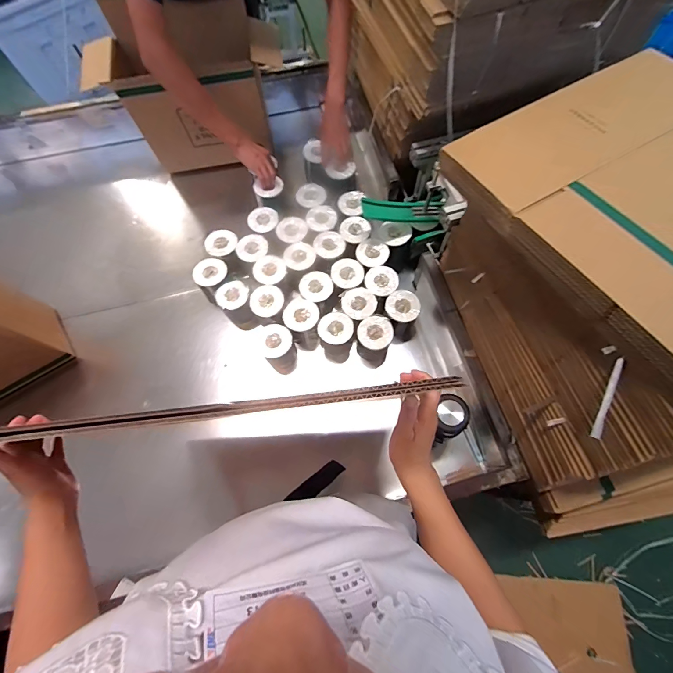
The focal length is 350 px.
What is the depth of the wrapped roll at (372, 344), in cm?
97.9
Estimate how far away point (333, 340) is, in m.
0.953
